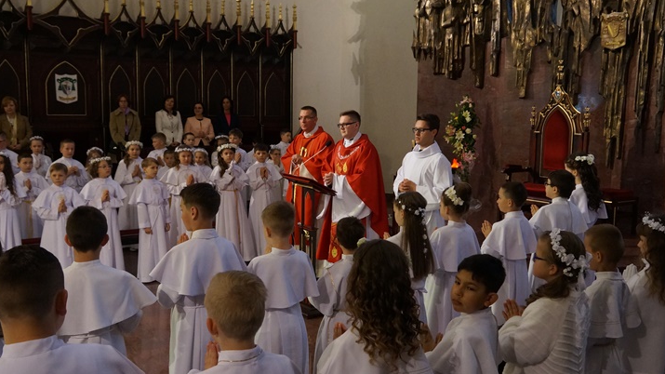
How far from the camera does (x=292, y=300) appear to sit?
166 inches

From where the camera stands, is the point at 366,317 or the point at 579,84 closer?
the point at 366,317

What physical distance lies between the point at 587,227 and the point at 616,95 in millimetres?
4561

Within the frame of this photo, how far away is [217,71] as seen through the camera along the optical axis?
1510 cm

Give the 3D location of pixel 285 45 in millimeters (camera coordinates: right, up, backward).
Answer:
(-1044, 3179, -15475)

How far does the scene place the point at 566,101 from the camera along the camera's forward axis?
11094mm

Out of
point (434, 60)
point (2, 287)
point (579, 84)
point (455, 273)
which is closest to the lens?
point (2, 287)

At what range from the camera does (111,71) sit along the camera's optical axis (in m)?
14.0

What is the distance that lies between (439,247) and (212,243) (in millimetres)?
2018

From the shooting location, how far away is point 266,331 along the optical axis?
14.6 ft

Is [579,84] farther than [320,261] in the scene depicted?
Yes

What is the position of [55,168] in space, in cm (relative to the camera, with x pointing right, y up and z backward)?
(-316, 21, -784)

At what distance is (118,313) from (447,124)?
9952 millimetres

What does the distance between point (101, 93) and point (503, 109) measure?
7.86 m

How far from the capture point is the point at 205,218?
432 centimetres

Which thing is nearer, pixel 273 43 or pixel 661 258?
pixel 661 258

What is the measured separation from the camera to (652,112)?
1019cm

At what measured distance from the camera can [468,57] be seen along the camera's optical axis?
43.3ft

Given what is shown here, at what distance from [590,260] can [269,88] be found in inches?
503

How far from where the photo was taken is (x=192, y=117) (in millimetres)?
14270

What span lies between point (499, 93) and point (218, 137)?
529cm

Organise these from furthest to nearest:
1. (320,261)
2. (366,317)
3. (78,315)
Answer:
1. (320,261)
2. (78,315)
3. (366,317)

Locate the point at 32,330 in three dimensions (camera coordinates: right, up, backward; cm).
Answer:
(-94, -45, -215)
